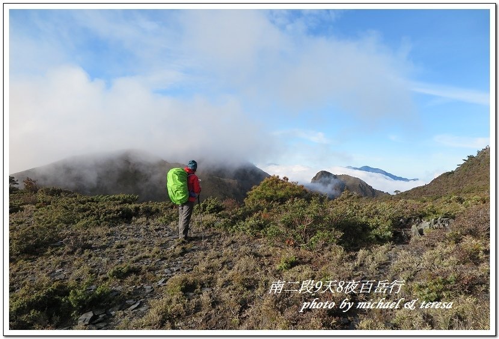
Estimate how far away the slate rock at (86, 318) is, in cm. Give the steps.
Endpoints: (77, 321), (94, 314)
Actual size ≈ 33.5 cm
Size in pixels = √((94 - 77)² + (321 - 314)²) = 18 px
Focal length ≈ 260 px
Depth = focal length · actual size / size in pixels = 260 · 33.5 / 18 = 483.9 cm
